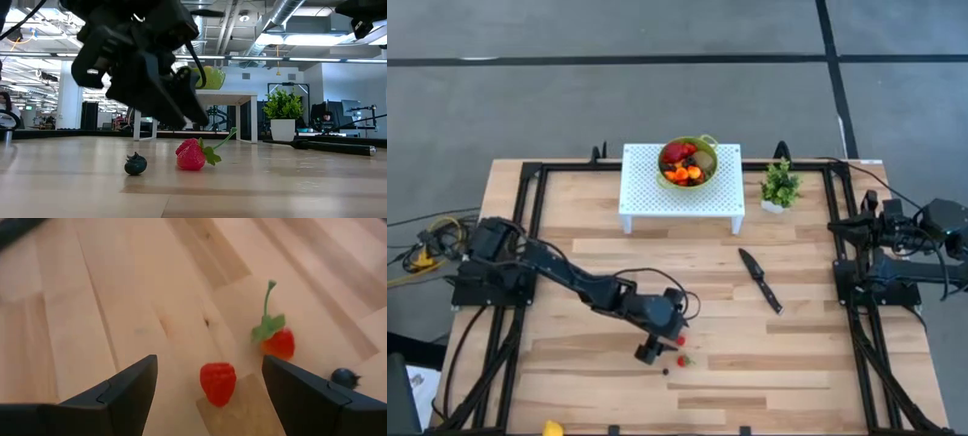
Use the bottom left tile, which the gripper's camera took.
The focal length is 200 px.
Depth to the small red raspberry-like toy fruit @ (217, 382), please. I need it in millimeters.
Depth: 119 millimeters.

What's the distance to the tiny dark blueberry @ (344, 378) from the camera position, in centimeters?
Depth: 12.3 centimeters.

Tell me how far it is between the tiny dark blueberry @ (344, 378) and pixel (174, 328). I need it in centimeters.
Somewhere around 11.8 centimeters.

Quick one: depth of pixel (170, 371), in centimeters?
It's 14.3 centimeters away.

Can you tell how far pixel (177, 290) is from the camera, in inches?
Looks like 6.7 inches.

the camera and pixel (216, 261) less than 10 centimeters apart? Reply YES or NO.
NO

